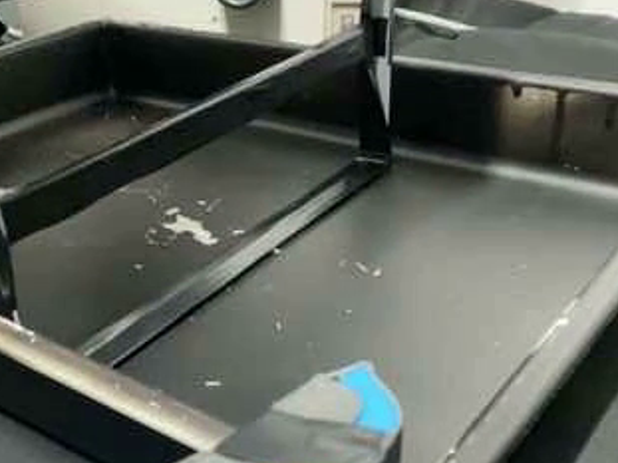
> distance from camera to the point at (603, 2)? Measure in meters.
Approximately 0.663 m
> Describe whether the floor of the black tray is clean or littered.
It is littered with small pale scraps.
> Would you say the point at (209, 112) sits under 0.6 m away from the camera?
Yes
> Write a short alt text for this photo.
A black tray with raised sides, crossed by a black frame and scattered with small pale flakes.
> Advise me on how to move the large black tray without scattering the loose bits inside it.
Keep it level and move it slowly, holding it by opposite sides.
> The tray seen at (559, 356): more than 0.31 m from the lens or not?
No
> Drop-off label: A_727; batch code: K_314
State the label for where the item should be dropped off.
A_727
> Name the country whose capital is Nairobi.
Kenya
